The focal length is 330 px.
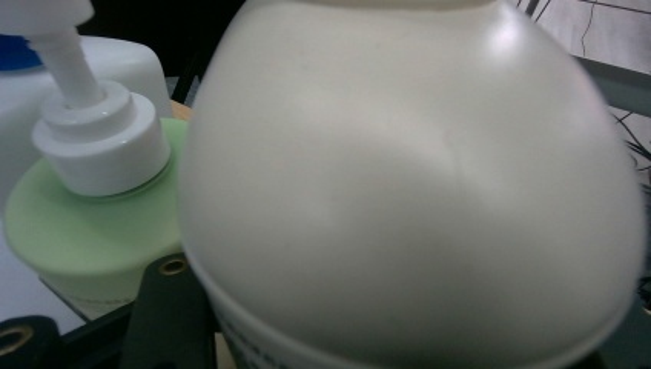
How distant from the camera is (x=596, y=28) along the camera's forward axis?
197.1 cm

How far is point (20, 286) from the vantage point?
0.283 meters

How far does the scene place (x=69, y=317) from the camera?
0.267 m
